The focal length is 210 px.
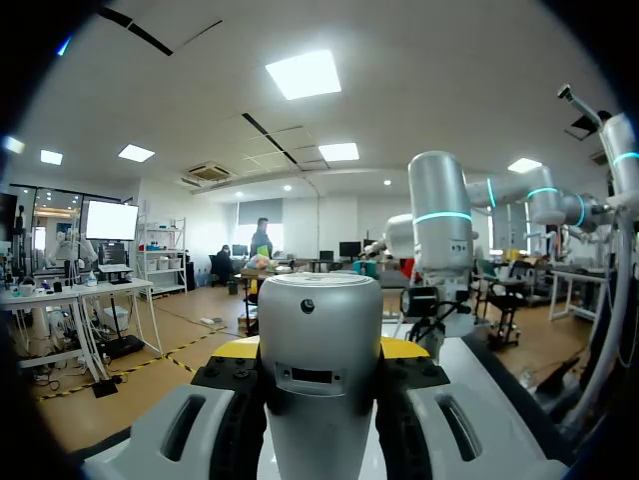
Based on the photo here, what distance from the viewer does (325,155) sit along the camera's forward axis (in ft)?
11.04

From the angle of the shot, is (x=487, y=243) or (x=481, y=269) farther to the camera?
(x=487, y=243)

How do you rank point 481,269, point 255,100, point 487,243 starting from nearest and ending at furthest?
point 255,100 → point 481,269 → point 487,243

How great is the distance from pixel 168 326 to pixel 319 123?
3375 millimetres

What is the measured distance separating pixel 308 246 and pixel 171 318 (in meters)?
3.56

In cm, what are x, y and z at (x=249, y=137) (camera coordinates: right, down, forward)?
(-109.0, -159.0, 263.3)

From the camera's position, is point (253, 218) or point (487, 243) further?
point (253, 218)

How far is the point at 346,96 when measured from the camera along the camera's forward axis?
1.85 metres

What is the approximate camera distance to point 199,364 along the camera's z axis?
4.778 feet

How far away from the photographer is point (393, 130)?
98.24 inches

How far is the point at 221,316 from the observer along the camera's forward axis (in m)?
2.85

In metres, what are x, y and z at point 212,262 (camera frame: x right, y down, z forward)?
(-2.984, 0.405, 5.066)

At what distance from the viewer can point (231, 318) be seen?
281.6cm

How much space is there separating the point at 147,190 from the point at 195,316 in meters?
3.08

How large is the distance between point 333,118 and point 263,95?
0.95 m

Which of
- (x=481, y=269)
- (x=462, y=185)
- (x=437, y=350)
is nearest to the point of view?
(x=437, y=350)

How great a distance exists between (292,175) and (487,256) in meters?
4.82

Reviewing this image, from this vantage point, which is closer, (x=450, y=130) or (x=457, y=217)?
(x=457, y=217)

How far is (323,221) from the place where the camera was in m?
5.21

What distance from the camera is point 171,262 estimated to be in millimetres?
3790

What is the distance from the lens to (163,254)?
3719 mm

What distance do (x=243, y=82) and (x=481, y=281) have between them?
142.12 inches

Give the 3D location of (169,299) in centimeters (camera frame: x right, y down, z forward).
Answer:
(-310.5, 104.5, 331.0)
